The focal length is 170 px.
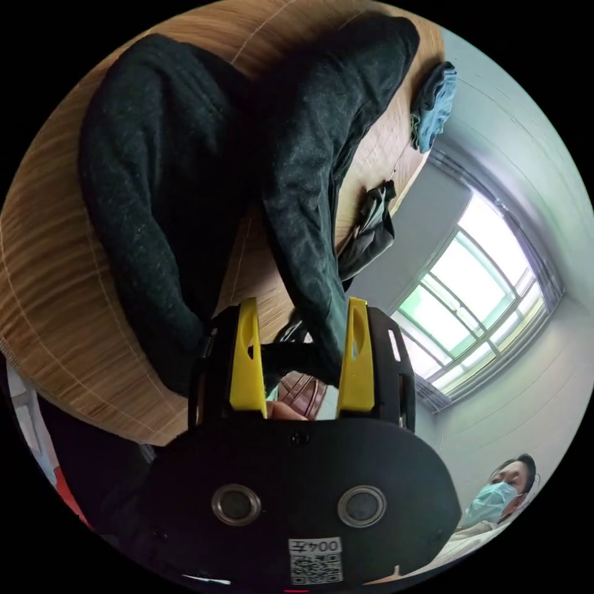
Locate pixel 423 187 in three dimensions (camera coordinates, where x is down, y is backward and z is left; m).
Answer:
(-1.372, -1.503, -1.511)

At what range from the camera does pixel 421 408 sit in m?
2.469

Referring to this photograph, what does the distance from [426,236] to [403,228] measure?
0.321 m

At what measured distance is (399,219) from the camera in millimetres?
1832

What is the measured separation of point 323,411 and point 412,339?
1816mm

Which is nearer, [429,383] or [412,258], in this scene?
[412,258]

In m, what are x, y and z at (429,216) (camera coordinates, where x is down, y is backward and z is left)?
(-1.033, -1.616, -1.603)

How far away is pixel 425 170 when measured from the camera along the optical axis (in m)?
1.385

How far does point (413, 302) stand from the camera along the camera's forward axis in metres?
2.266

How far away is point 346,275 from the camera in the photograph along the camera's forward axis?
0.550 metres

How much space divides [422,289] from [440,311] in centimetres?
45.8

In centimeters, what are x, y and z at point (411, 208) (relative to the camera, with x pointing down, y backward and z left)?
(-114.8, -169.3, -139.5)

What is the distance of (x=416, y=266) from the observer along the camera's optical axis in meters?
1.949

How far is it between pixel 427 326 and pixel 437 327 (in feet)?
0.578

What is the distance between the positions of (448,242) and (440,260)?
28.3cm

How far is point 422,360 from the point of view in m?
2.497

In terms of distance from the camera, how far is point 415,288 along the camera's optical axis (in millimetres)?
2077

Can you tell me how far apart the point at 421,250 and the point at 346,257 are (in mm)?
1984

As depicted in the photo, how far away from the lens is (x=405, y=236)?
1.876m
